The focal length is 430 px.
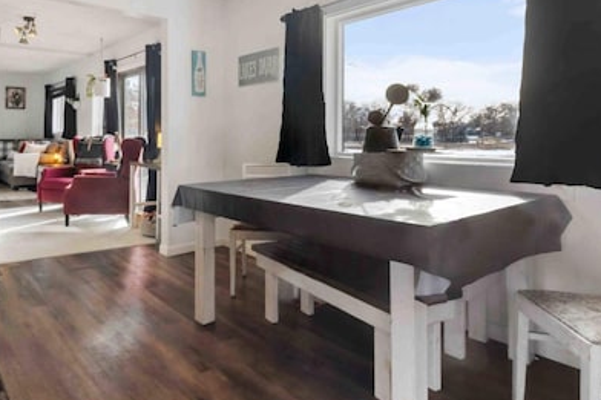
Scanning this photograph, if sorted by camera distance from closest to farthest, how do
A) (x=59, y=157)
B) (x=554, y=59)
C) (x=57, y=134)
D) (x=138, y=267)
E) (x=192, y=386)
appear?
(x=192, y=386) < (x=554, y=59) < (x=138, y=267) < (x=59, y=157) < (x=57, y=134)

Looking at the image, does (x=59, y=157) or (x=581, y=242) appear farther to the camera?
(x=59, y=157)

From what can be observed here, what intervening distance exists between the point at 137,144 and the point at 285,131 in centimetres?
217

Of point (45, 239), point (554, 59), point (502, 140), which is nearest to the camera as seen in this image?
point (554, 59)

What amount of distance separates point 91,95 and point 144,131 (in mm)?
1109

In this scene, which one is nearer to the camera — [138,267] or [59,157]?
[138,267]

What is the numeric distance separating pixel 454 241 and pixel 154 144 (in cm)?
390

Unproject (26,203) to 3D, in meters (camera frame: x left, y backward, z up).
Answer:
(4.07, -5.86, -0.05)

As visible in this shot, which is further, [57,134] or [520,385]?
[57,134]

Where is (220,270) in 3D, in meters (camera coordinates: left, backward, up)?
(0.64, -3.31, -0.53)

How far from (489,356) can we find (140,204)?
3296 mm

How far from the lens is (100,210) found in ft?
15.0

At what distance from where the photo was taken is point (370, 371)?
2006 mm

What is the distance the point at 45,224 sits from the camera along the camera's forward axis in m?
4.57

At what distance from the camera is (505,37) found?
2.42m

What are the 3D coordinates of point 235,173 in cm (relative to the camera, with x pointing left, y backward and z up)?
(63, -400, 25)

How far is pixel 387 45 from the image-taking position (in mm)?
2964

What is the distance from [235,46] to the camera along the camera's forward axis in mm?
3837

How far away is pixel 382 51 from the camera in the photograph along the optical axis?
2992 mm

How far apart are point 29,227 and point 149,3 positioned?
9.21 feet

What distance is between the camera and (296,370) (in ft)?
6.48

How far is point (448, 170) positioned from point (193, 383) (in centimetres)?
172

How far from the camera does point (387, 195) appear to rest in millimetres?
1986
